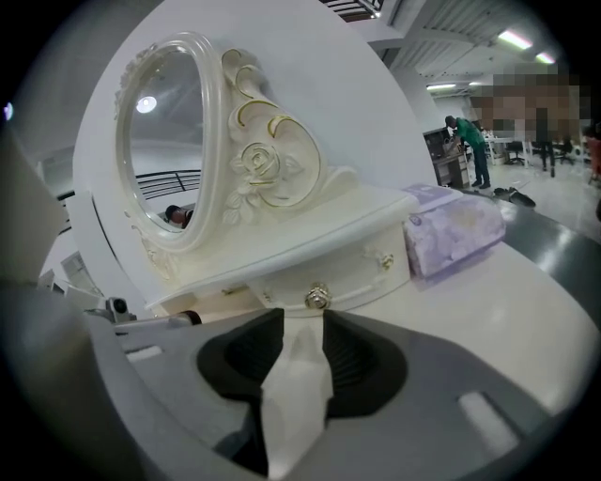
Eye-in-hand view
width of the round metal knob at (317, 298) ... 2 centimetres
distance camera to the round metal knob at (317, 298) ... 13 centimetres
